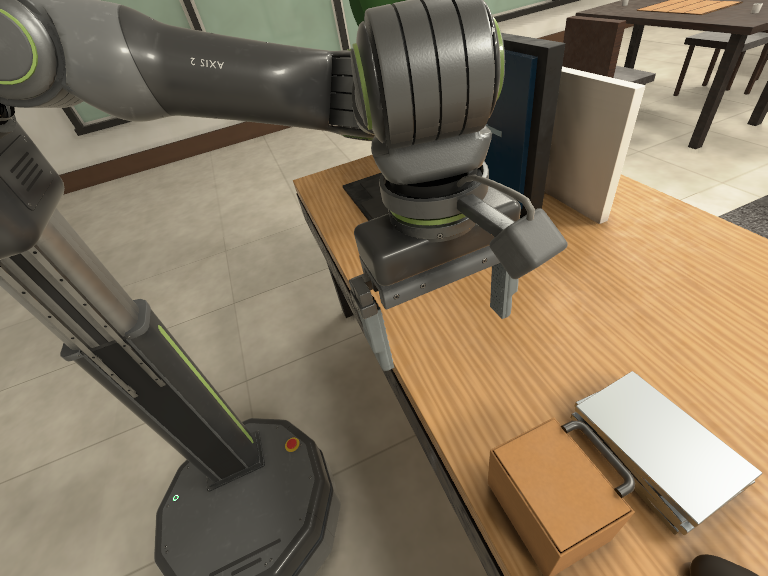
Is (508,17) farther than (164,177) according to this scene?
Yes

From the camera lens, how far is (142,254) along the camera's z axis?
2.80 meters

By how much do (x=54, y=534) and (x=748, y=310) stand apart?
2.23 meters

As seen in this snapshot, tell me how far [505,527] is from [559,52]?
919 mm

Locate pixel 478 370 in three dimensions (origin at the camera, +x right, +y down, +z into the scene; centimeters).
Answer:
(19.2, 16.8, 77.8)

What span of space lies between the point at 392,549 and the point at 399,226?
4.265 ft

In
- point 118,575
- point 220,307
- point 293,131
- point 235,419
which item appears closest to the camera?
point 235,419

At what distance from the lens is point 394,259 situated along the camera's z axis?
0.24 metres

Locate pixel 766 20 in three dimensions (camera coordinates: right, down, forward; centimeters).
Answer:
(220.9, -154.5, 220.8)

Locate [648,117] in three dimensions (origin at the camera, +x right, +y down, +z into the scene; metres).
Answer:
(2.201, -1.419, 3.183)

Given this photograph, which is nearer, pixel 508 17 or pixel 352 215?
pixel 352 215

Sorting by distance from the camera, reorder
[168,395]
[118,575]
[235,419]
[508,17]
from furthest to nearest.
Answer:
1. [508,17]
2. [118,575]
3. [235,419]
4. [168,395]

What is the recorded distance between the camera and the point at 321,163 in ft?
11.53

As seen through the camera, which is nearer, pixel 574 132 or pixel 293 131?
pixel 574 132

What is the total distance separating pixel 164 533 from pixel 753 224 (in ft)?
7.16

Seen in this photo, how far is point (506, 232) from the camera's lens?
0.18m

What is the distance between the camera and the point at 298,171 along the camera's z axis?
3.46m

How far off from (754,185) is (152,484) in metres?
3.52

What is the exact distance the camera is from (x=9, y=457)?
5.539ft

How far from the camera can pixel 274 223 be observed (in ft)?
9.32

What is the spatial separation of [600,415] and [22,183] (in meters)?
0.86

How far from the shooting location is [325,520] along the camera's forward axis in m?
1.15

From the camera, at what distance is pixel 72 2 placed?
0.36 metres
